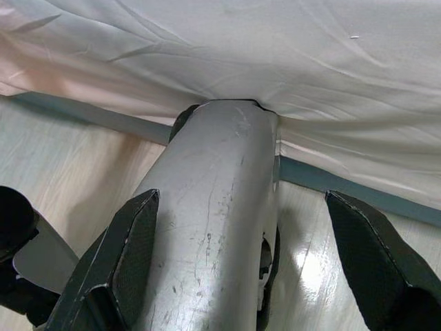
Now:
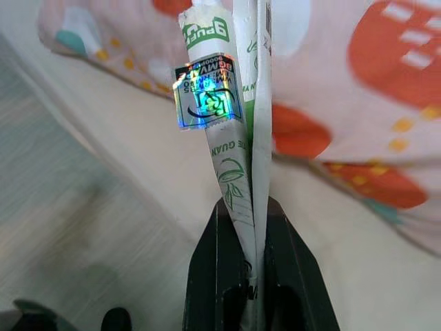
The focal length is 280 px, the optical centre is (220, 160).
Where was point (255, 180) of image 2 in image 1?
moved
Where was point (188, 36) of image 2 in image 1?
moved
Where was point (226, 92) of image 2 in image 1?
moved
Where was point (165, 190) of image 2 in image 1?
out of view
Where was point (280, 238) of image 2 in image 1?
on the gripper
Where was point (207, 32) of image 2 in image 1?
moved
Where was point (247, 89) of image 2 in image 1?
moved
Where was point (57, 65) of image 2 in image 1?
out of view
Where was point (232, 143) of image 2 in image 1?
moved
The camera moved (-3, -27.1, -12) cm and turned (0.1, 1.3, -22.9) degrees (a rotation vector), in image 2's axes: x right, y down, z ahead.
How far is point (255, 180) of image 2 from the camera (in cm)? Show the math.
Same point in image 1: it moved, so can't triangulate
Estimated depth ≈ 7.1 cm
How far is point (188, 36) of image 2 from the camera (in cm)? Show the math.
Same point in image 1: it moved, so can't triangulate
Estimated depth ≈ 8.3 cm
